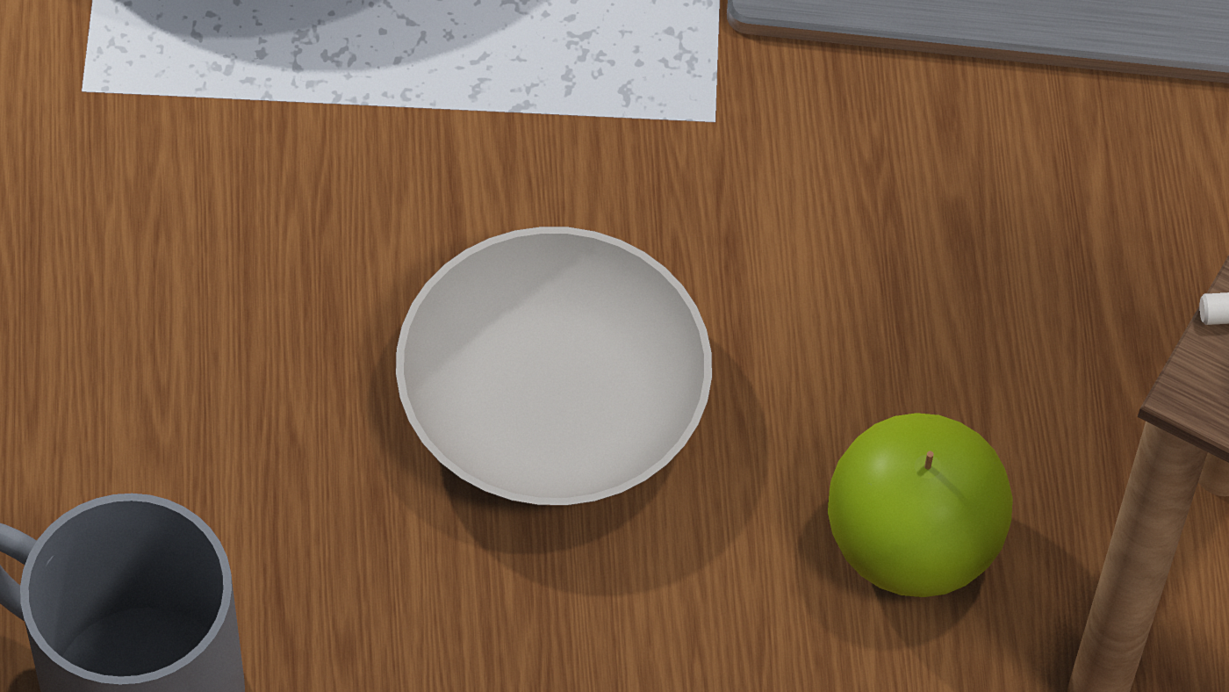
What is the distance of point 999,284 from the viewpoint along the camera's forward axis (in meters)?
1.694

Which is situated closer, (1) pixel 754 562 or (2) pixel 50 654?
(2) pixel 50 654

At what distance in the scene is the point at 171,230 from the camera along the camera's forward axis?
5.566 feet

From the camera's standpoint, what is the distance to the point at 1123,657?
5.097 feet

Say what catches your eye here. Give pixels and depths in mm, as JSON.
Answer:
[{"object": "bowl", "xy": [554, 365], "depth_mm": 1667}]

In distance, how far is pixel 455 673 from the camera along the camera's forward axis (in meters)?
1.607

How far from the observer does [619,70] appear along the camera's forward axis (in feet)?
5.701

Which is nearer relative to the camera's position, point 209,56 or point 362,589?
point 362,589

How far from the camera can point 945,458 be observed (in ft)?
5.198

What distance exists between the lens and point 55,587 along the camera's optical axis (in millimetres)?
1557

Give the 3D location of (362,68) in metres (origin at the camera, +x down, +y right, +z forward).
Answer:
(-0.113, -0.103, 1.735)

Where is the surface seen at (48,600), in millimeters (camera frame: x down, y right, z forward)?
(93, -208, 1556)

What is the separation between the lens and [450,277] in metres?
1.661

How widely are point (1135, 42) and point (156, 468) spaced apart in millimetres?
437

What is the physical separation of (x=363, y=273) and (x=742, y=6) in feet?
0.640

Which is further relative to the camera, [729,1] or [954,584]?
[729,1]

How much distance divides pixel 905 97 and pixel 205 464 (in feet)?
1.073

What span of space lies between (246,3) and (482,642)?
306 mm
